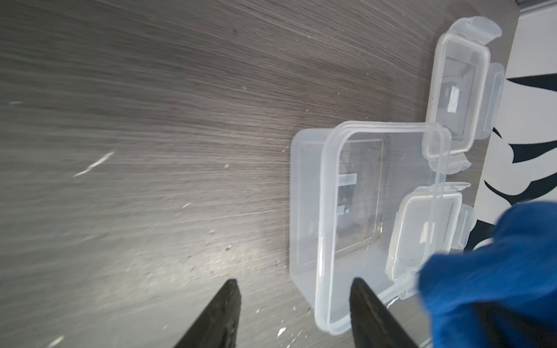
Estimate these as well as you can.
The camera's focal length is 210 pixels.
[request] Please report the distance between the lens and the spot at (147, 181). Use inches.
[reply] I'd estimate 6.2 in.
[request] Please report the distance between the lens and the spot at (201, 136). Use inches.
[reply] I'd estimate 6.6 in.
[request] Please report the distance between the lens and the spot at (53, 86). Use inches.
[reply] I'd estimate 5.0 in.
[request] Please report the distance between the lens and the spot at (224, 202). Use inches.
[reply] I'd estimate 7.4 in.
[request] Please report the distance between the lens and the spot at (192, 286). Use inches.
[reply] I'd estimate 7.4 in.
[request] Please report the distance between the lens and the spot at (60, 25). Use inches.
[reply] I'd estimate 4.9 in.
